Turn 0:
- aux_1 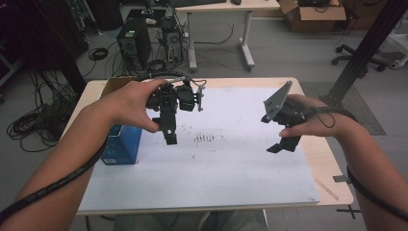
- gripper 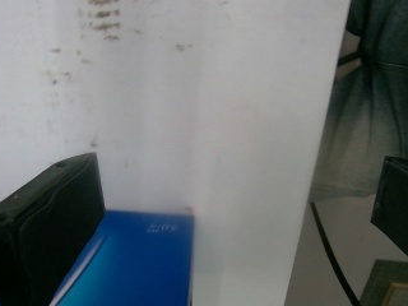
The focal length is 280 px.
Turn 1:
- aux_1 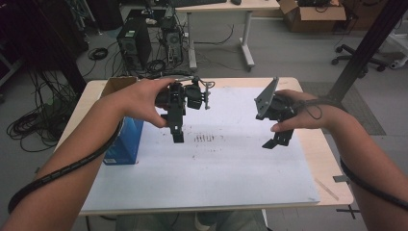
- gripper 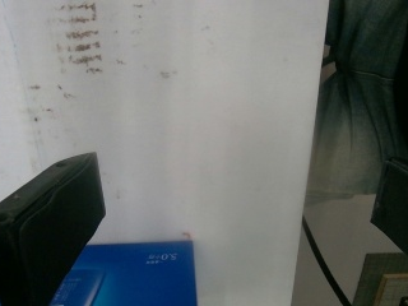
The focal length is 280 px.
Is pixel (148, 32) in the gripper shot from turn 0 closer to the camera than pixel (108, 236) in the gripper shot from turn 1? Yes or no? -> Yes
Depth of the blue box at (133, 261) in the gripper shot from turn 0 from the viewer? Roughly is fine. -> Roughly 26 centimeters
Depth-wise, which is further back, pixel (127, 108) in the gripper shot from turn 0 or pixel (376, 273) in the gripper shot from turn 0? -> Pixel (376, 273) in the gripper shot from turn 0
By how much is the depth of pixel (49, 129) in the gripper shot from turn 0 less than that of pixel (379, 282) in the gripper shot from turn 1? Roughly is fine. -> 99 centimeters
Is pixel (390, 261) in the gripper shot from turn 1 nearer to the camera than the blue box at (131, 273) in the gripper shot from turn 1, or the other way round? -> The blue box at (131, 273) in the gripper shot from turn 1
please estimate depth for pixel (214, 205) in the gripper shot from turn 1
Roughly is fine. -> Roughly 33 centimeters
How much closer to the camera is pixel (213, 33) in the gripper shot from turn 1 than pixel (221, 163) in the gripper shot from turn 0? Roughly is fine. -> 5 centimeters
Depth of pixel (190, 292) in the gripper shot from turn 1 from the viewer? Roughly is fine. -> Roughly 26 centimeters
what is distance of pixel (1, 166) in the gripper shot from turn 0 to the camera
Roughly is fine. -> Roughly 33 centimeters
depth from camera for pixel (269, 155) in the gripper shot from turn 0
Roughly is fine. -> Roughly 32 centimeters
